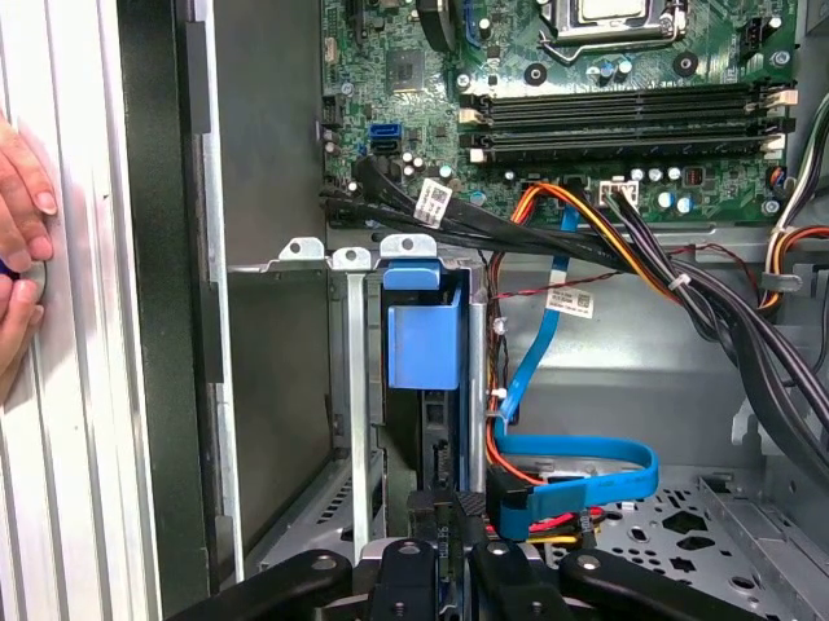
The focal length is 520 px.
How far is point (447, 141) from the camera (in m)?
0.29
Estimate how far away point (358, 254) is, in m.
0.16
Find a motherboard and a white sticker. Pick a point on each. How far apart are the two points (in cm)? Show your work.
Motherboard: pixel (654, 100), depth ≈ 26.1 cm
White sticker: pixel (433, 201), depth ≈ 22.2 cm
Difference in the image plane ≈ 13.1 cm
Depth difference = 26.1 - 22.2 = 3.9 cm
Distance = √(difference in the image plane² + depth difference²) = √(13.1² + 3.9²) = 13.7 cm
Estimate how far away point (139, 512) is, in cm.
37.8
